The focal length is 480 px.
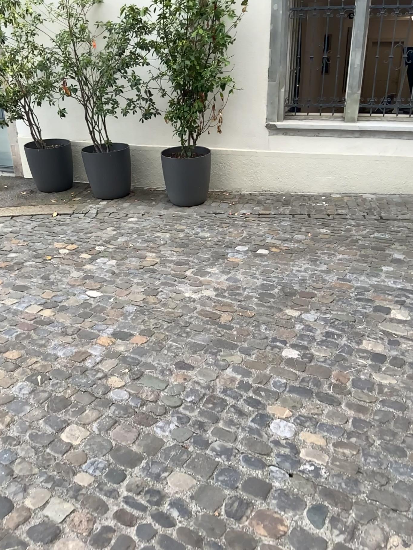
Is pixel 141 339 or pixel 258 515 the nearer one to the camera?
pixel 258 515

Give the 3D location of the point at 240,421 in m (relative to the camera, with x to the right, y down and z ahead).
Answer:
(0.15, 0.63, 2.10)

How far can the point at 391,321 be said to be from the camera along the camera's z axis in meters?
2.78

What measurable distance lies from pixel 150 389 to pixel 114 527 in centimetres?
74

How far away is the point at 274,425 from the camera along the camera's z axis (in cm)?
206

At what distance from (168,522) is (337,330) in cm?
148

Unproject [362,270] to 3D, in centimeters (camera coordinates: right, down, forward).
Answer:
(112, -3, 345)

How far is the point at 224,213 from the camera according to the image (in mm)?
4825

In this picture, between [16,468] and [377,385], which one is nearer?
[16,468]

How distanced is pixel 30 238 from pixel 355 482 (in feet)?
11.6

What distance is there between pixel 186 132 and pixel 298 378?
10.8 ft

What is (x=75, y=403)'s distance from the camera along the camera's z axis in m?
2.26

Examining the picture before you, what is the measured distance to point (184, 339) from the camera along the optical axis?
2709mm

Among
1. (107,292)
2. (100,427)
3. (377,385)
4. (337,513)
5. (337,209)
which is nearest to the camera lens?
(337,513)

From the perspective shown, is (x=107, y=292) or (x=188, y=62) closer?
(x=107, y=292)

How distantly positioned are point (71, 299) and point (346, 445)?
6.58ft

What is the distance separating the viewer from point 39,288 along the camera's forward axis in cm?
339

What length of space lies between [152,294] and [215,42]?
264 cm

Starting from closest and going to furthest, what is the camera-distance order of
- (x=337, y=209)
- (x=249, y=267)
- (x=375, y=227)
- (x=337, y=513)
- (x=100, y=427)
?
(x=337, y=513) → (x=100, y=427) → (x=249, y=267) → (x=375, y=227) → (x=337, y=209)

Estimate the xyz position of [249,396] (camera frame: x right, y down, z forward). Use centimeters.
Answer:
(20, 56, 224)

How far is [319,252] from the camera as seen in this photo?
3.81m

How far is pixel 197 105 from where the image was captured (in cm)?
475

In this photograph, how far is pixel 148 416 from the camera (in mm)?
2152
